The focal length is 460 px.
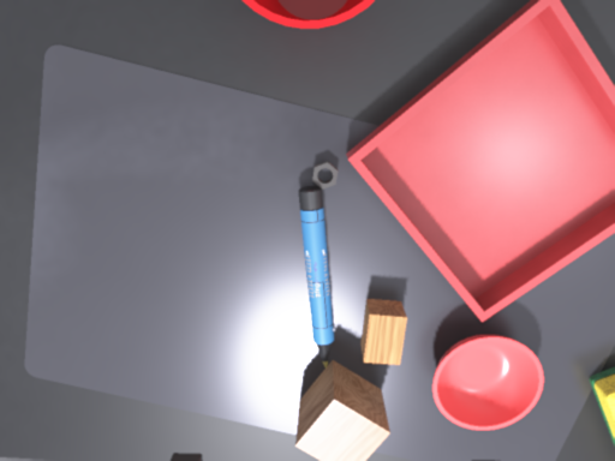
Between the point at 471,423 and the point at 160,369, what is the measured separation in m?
0.246

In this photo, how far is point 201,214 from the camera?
0.331 m

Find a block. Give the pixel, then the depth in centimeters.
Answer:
[383, 331], 32.6 centimeters

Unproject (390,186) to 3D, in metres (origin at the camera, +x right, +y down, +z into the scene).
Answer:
(0.058, -0.030, 0.318)

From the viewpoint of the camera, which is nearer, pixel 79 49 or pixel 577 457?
pixel 79 49

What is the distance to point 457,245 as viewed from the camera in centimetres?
32.9

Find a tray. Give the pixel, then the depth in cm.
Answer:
(503, 159), 31.0 cm

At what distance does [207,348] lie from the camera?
0.364 m

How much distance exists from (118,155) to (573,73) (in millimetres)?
305

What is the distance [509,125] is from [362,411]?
8.67 inches

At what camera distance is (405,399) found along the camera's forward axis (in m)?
0.373

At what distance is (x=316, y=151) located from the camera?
1.033 ft

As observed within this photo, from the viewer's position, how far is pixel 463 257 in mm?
332

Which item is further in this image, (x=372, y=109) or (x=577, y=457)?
(x=577, y=457)

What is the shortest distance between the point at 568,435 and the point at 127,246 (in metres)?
0.384

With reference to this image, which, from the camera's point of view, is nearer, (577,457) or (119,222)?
(119,222)

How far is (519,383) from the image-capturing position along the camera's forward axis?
0.350 meters

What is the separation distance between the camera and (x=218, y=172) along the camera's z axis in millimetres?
321

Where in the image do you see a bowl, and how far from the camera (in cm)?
[487,382], 36.1 cm

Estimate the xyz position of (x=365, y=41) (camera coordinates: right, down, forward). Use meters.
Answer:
(0.037, -0.121, 0.294)

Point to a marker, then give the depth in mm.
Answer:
(317, 268), 323 mm

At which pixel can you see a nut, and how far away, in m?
(324, 183), 0.315 m
